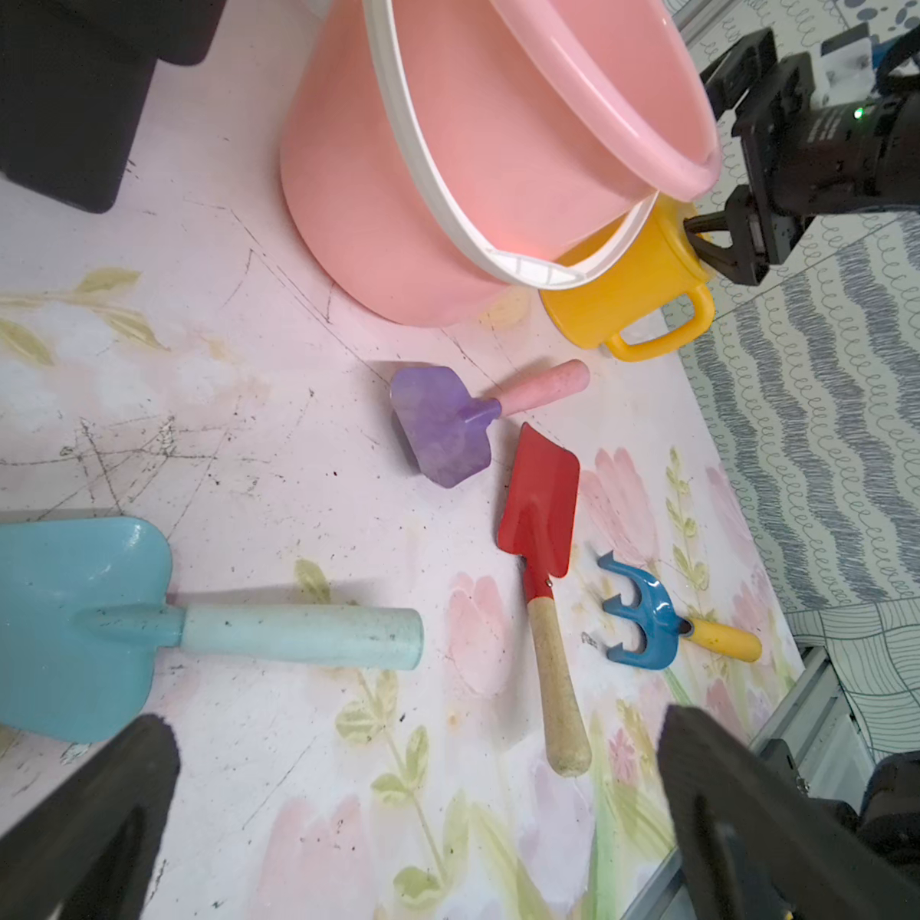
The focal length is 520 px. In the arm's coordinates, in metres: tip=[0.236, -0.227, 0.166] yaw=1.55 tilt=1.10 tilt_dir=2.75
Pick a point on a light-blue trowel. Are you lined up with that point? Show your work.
Light-blue trowel: pixel (16, 624)
Where the gripper would land if lowered straight down: (198, 750)
Offset right in the picture ≈ -0.070 m
Offset up in the picture ≈ 0.035 m
Picture right, in the arm's axes = (cos(yaw), sin(yaw)) = (cos(1.55), sin(1.55)) = (0.021, 1.000)
Picture up, in the arm's axes = (-sin(yaw), cos(yaw)) = (-1.000, 0.021)
Move = offset right · picture right + offset up · picture up = -0.070 · (0.021, 1.000) + 0.035 · (-1.000, 0.021) = (-0.036, -0.069) m
Target = tip + move = (0.236, -0.227) + (-0.036, -0.069) = (0.200, -0.296) m
Length of the move = √((-0.036)² + (-0.069)²) = 0.078 m
Lined up (within 0.02 m)? 0.078 ≥ 0.02, so no
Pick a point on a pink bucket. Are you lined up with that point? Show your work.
Pink bucket: pixel (547, 113)
Where the gripper would land if lowered straight down: (198, 750)
Offset right in the picture ≈ 0.047 m
Offset up in the picture ≈ 0.206 m
Picture right, in the arm's axes = (cos(yaw), sin(yaw)) = (cos(1.55), sin(1.55)) = (0.021, 1.000)
Picture up, in the arm's axes = (-sin(yaw), cos(yaw)) = (-1.000, 0.021)
Move = offset right · picture right + offset up · picture up = 0.047 · (0.021, 1.000) + 0.206 · (-1.000, 0.021) = (-0.205, 0.051) m
Target = tip + move = (0.236, -0.227) + (-0.205, 0.051) = (0.031, -0.176) m
Length of the move = √((-0.205)² + 0.051²) = 0.211 m
Lined up (within 0.02 m)? 0.211 ≥ 0.02, so no
